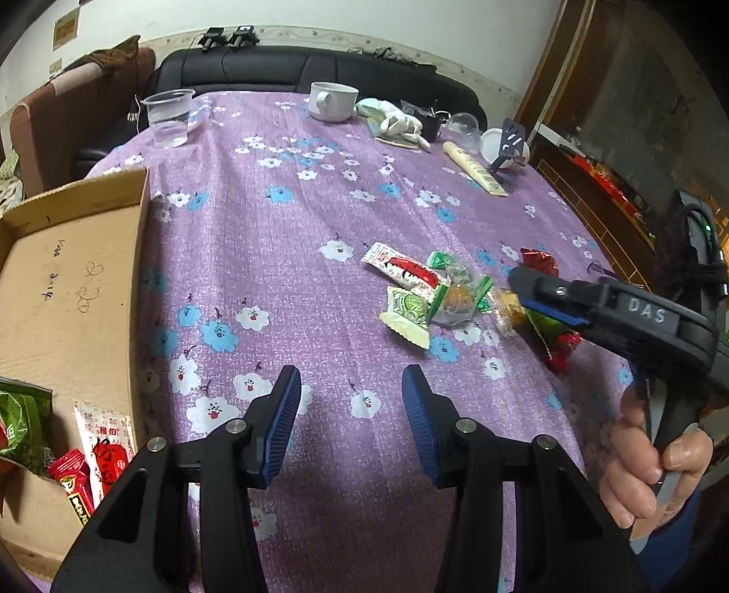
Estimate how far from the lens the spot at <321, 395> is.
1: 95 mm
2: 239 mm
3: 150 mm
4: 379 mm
3
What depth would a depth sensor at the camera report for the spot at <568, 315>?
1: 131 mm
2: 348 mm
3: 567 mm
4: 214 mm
1
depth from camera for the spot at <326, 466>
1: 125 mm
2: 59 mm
1
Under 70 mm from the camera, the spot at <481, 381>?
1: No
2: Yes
1
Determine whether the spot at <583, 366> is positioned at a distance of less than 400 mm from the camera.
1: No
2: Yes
2
